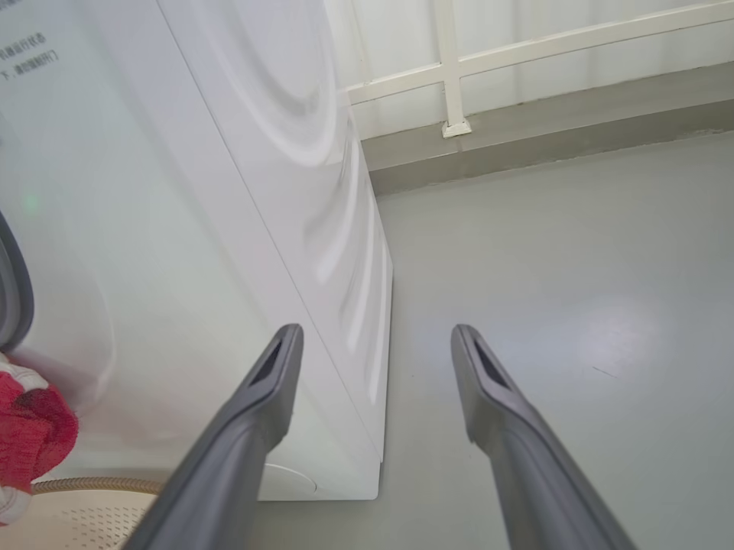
greater camera distance (the spot at (129, 403), the spot at (508, 224)) ... The spot at (508, 224).
the spot at (724, 163) observed depth ... 0.784m.
the spot at (69, 163) distance to camera ... 0.174m.
